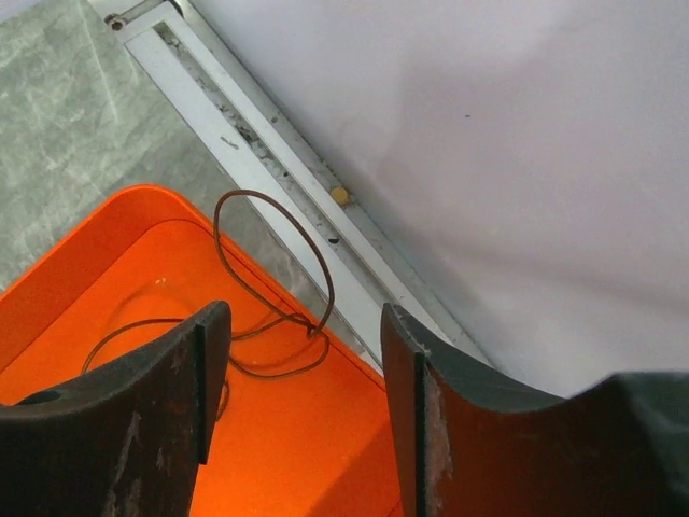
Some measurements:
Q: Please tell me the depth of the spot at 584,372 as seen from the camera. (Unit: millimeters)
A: 209
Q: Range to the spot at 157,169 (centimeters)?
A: 24.6
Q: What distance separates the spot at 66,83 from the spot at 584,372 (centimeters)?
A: 30.0
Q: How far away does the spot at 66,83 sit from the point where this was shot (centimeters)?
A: 24.8
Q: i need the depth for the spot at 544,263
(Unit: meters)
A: 0.181
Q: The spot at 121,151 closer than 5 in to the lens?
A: no
